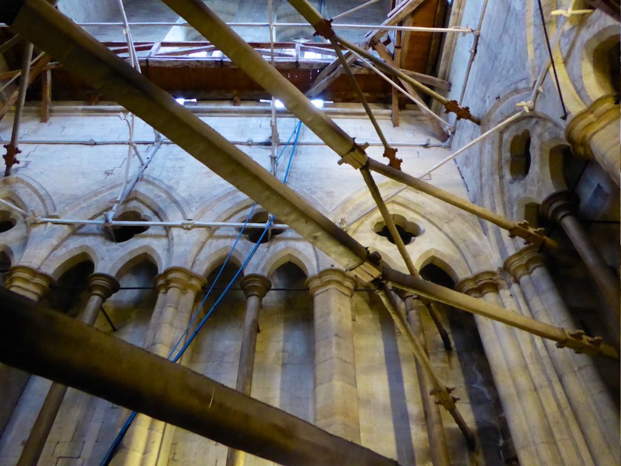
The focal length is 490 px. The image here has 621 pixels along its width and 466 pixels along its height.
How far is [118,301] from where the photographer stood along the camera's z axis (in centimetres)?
675

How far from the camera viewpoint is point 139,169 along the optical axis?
7.70 metres

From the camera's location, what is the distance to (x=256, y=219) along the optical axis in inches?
286

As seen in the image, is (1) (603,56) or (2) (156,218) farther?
(2) (156,218)

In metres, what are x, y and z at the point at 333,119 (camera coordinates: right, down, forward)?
(0.44, -2.11, 9.08)

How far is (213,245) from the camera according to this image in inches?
257

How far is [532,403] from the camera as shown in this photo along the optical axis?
15.1 feet

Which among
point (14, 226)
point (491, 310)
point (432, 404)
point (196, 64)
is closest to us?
point (491, 310)

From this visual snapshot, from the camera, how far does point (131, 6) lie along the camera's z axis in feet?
47.5

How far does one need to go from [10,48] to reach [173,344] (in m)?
7.06

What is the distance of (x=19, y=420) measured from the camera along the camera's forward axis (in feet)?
17.8

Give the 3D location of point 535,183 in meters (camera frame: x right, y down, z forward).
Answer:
(2.64, -0.58, 5.72)

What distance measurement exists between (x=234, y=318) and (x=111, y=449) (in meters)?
2.54

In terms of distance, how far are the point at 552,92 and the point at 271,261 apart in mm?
3694

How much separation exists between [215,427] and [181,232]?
495 centimetres

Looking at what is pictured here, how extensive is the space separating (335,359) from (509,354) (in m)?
1.80

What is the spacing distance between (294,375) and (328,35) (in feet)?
12.3

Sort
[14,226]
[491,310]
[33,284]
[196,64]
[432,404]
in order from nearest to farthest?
[491,310] → [432,404] → [33,284] → [14,226] → [196,64]

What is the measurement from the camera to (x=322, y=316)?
5.47m

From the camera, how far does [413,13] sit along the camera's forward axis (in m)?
8.16

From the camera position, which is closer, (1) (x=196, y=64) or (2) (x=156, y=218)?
(2) (x=156, y=218)

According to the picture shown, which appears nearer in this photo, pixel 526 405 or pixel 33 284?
pixel 526 405

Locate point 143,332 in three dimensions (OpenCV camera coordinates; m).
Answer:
(-2.16, 1.29, 6.29)
